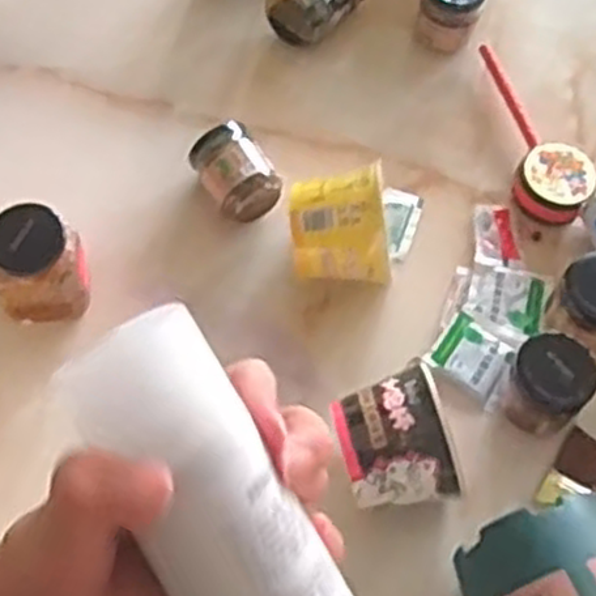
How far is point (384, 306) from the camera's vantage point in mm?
762

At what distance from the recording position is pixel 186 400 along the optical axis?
0.971 feet

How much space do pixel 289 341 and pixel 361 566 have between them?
0.577ft

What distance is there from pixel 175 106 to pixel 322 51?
0.496 feet

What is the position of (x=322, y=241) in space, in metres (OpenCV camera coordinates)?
(0.018, -0.044, 0.707)

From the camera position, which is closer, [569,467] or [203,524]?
[203,524]

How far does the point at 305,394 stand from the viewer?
0.73 meters

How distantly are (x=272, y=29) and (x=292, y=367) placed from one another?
1.126 ft

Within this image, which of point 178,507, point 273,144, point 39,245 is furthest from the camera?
point 273,144

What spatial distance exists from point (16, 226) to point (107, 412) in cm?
42.1

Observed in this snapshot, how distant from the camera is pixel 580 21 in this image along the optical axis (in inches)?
35.83

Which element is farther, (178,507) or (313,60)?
(313,60)

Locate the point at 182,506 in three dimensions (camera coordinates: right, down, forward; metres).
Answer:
(-0.036, 0.063, 0.292)

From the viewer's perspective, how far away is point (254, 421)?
0.31 m

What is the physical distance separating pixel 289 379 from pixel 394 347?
8.8 centimetres

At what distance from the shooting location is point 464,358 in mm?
740

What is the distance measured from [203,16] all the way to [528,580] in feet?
1.95

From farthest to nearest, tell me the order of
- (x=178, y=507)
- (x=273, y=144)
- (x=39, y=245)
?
(x=273, y=144), (x=39, y=245), (x=178, y=507)

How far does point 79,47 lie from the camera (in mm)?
867

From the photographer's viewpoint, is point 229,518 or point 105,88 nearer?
point 229,518

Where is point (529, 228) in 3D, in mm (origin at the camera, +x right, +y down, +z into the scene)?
(201, -62, 803)

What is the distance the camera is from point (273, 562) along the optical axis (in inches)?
11.67

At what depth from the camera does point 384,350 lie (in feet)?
2.44
